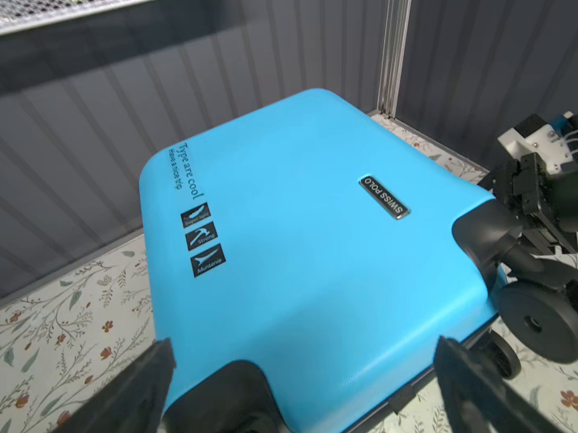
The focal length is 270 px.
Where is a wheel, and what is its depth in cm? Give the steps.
Location: (542, 319)
Edges: (521, 341), (565, 298)
Span in pixels = √((565 − 521)² + (341 − 298)²) = 62 px
Physical span ≈ 4.7 cm
Distance from the camera = focal length × physical span / span in pixels = 270 × 4.7 / 62 = 20.5 cm
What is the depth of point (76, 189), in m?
0.471
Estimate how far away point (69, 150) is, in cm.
43.2
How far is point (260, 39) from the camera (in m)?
0.504
